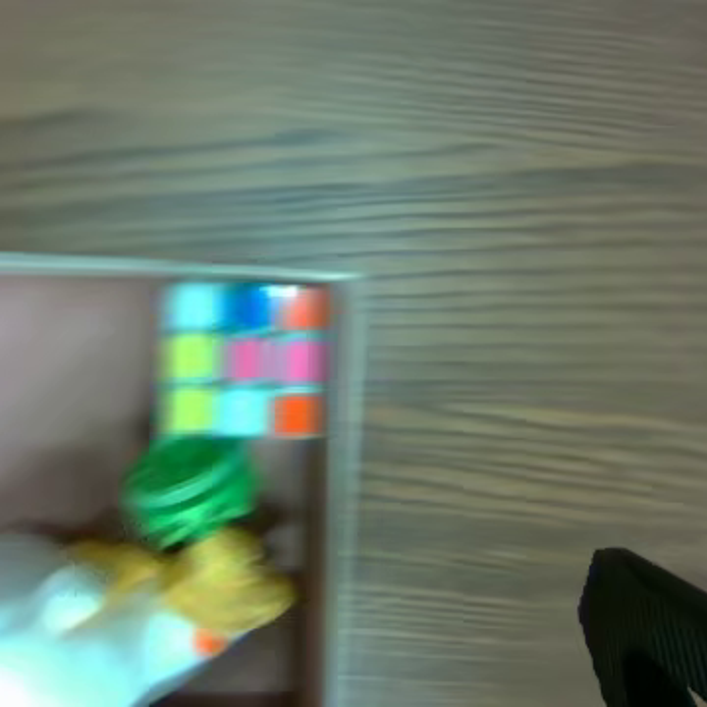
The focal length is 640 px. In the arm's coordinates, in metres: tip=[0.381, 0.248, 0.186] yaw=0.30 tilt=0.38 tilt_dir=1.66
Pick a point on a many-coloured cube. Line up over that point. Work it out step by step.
Many-coloured cube: pixel (244, 362)
Spot straight below the gripper: (238, 424)
Gap right in the picture: about 0.002 m
Gap up in the picture: about 0.023 m
Picture right, in the arm's axes = (cos(yaw), sin(yaw)) = (cos(0.30), sin(0.30)) = (0.955, 0.296)
Picture up, in the arm's axes = (-sin(yaw), cos(yaw)) = (-0.296, 0.955)
Move = gap right * picture right + gap up * picture up = 0.002 * (0.955, 0.296) + 0.023 * (-0.296, 0.955) = (-0.005, 0.023) m
Target = tip + move = (0.381, 0.248) + (-0.005, 0.023) = (0.376, 0.271) m
Distance to move = sqrt((-0.005)^2 + 0.023^2) = 0.024 m
Lined up already (within 0.02 m)? 0.024 >= 0.02, so no
